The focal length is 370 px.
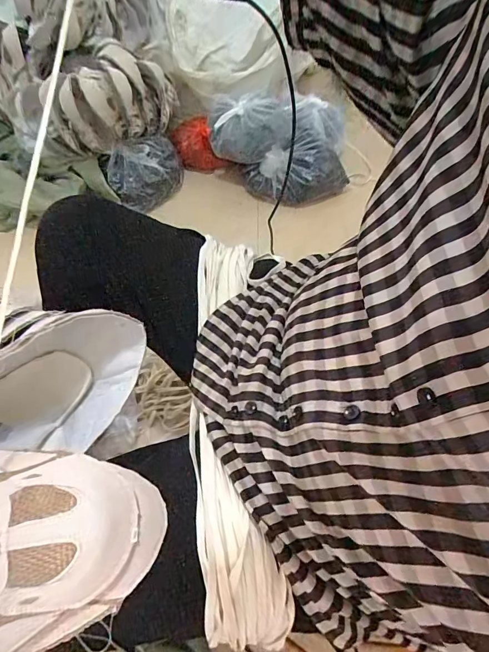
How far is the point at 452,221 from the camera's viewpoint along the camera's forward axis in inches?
8.19

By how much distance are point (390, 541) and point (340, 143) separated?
1200 millimetres

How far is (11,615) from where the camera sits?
246 mm

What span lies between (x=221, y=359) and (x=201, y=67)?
43.28 inches

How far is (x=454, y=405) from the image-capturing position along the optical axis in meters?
0.183

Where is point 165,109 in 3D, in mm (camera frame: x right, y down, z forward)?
(-230, -634, 1083)

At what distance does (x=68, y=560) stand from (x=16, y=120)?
3.756 feet

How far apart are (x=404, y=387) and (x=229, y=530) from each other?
0.207 m

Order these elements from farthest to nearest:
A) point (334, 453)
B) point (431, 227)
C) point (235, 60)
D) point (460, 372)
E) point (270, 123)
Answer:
1. point (235, 60)
2. point (270, 123)
3. point (334, 453)
4. point (431, 227)
5. point (460, 372)

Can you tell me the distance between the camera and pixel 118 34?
3.512 ft

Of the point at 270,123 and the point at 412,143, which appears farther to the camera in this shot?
the point at 270,123

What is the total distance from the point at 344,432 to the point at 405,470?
45mm

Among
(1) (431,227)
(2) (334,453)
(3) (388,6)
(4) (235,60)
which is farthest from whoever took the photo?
(4) (235,60)

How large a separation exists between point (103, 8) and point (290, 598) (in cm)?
136.5

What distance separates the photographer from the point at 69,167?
1038 mm

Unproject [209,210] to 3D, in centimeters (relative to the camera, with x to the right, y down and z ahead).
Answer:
(-11.1, -36.5, 116.3)

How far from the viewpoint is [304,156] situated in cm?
107.6

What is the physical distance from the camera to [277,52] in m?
1.115

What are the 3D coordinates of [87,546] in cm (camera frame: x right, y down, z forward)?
(-10.7, 15.0, 25.1)

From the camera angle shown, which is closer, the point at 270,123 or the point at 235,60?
the point at 270,123

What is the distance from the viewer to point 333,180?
112.4cm

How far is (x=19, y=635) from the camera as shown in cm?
25.1
